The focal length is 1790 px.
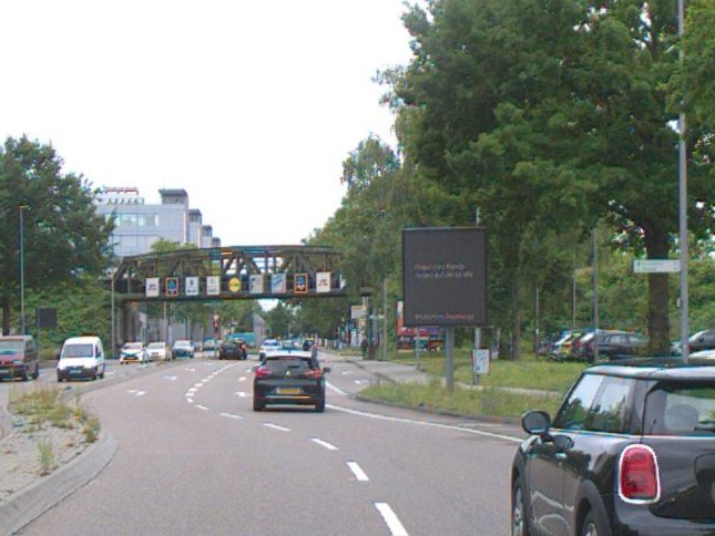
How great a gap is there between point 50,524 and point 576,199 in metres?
29.2

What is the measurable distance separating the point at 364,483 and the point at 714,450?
1020 cm

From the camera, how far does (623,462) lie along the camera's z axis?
940 cm

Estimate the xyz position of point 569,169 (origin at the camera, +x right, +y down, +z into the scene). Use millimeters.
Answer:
(4943, -2184, 41932)

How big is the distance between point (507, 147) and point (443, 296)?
352 inches

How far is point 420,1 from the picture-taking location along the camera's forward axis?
48.1 metres

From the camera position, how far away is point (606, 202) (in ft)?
160

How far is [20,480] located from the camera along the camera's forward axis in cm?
1690

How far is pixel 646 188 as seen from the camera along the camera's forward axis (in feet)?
143

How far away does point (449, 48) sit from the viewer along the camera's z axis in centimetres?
4761

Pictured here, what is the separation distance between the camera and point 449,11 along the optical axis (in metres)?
44.9

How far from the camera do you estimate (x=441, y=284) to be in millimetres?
51414

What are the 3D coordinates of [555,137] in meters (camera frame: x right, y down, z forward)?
(5.84, -3.64, 52.73)

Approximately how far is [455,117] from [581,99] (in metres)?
3.32

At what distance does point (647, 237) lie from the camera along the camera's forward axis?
159 feet

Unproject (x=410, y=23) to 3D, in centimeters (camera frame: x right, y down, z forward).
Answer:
(140, -617, 4779)

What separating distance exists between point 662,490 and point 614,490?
35 cm
